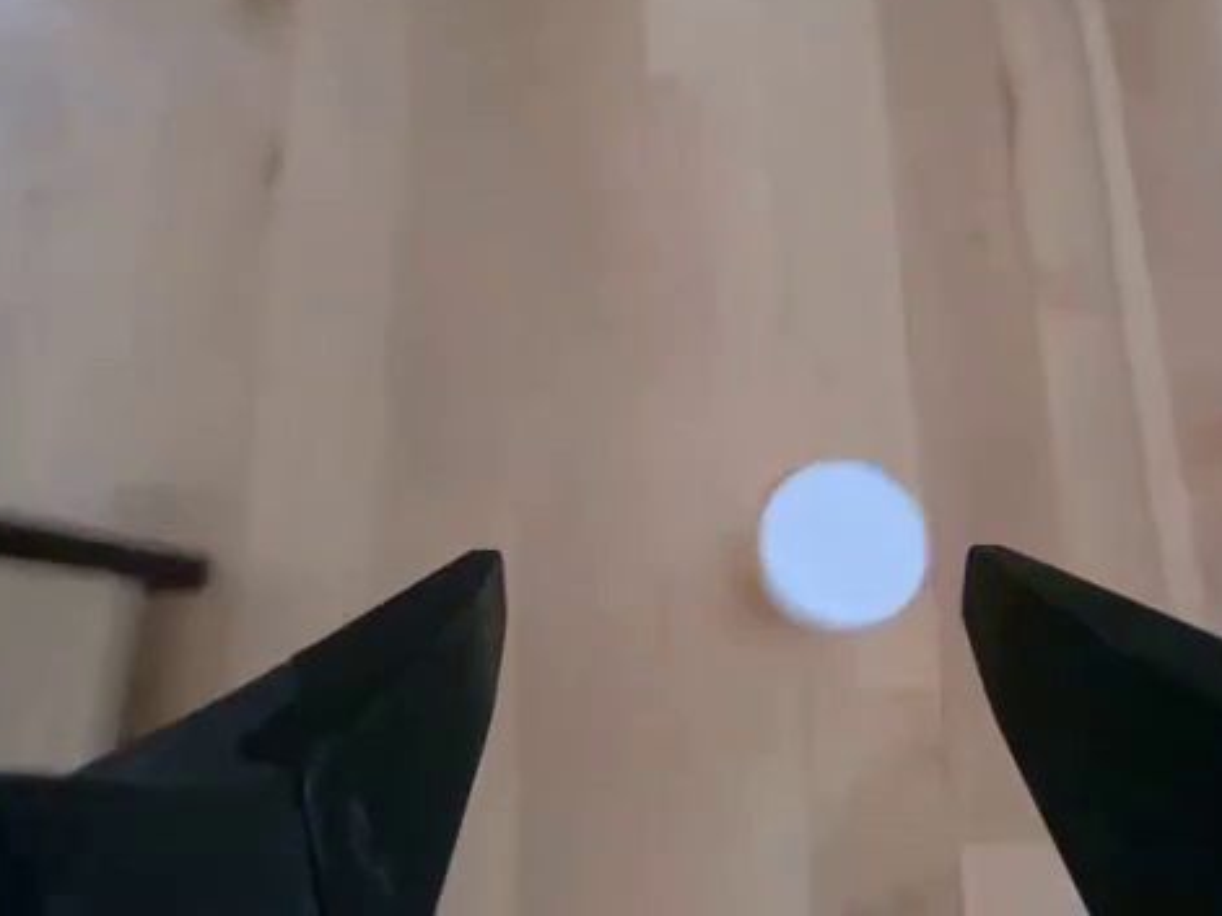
breadth of the white cap @ (844,530) (mm):
45
the white cap @ (844,530) camera distance (mm):
225
